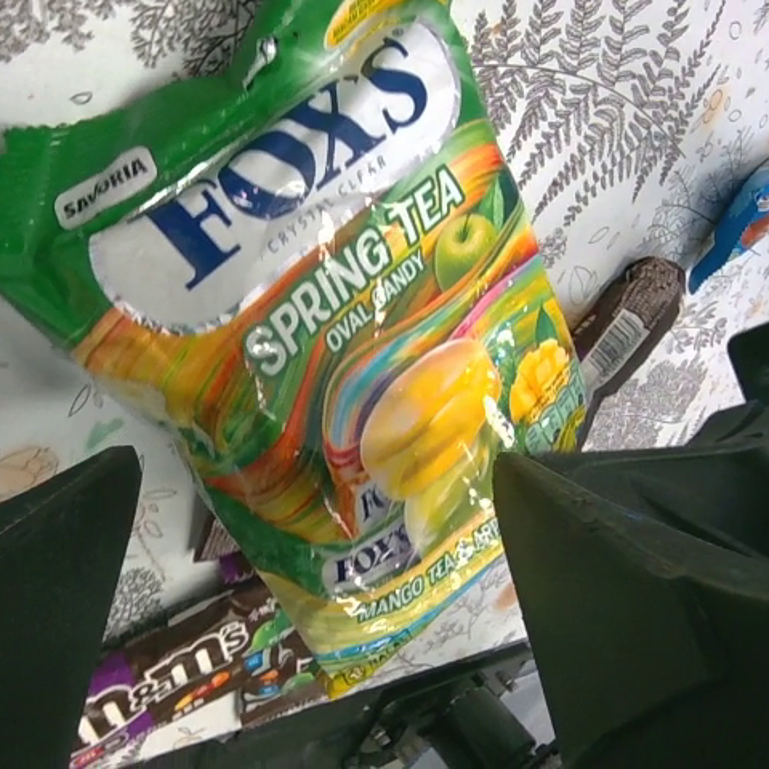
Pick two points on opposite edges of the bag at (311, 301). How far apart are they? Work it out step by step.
Actual size: about 10.1 cm
Edges: (164, 424), (497, 147)
Size in pixels = sqrt((497 - 164)^2 + (424 - 147)^2) = 433 px
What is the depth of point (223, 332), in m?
0.126
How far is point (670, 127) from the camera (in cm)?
25.7
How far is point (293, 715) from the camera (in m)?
0.349
